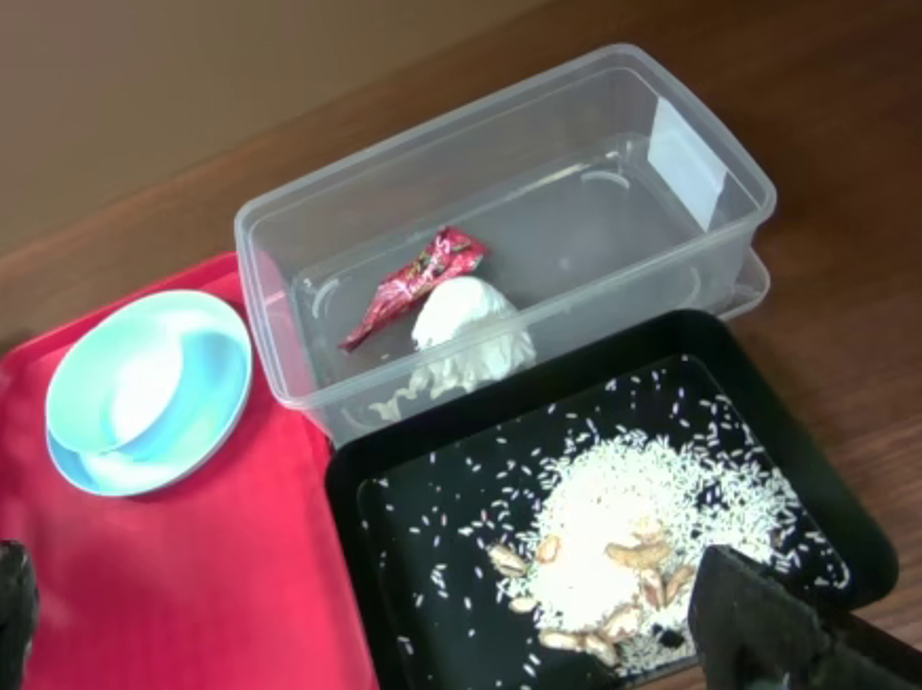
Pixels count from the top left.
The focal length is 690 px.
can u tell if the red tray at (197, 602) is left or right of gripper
left
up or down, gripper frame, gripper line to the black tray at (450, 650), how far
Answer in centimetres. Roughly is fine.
27 down
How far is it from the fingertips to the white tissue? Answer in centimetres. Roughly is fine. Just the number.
39
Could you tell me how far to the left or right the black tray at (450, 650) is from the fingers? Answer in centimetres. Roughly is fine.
5 to the right
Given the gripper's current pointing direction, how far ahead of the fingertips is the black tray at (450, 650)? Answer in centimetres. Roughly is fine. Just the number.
21
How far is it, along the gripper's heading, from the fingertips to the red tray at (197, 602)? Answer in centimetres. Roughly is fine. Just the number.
27
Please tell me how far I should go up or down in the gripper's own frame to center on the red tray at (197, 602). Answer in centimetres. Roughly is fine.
29 down
